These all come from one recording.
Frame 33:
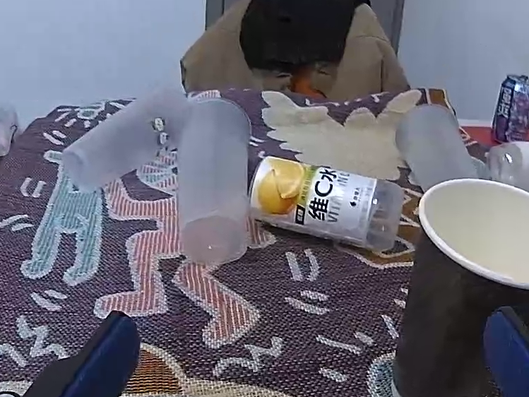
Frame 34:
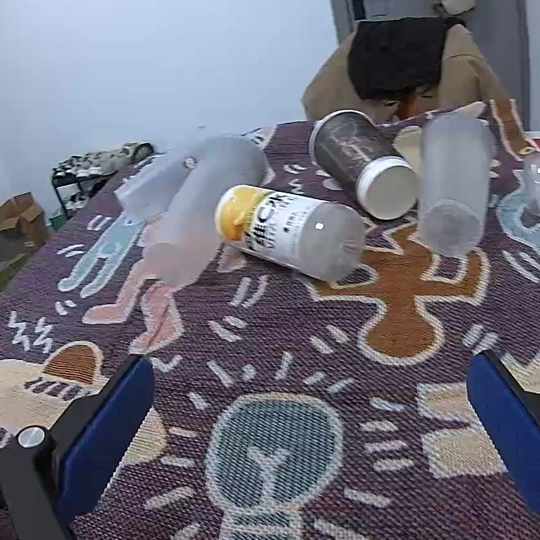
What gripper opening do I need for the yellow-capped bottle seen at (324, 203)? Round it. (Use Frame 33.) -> The estimated width of the yellow-capped bottle seen at (324, 203) is 6 cm.
